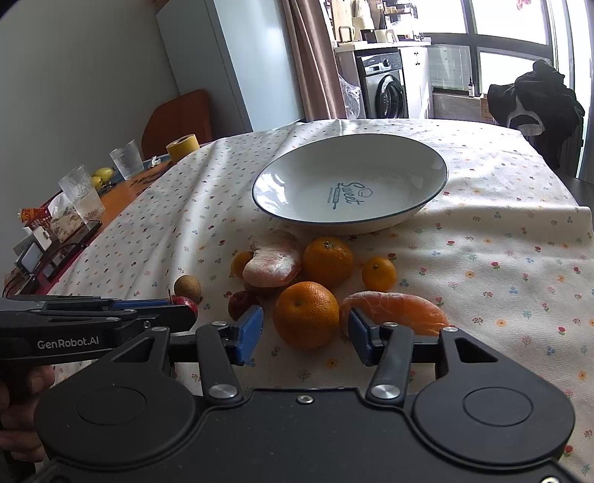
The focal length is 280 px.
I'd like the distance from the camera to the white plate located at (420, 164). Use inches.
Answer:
11.2
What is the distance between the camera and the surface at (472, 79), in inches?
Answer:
77.7
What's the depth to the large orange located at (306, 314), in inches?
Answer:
6.3
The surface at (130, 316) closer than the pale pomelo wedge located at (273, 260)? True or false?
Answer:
true
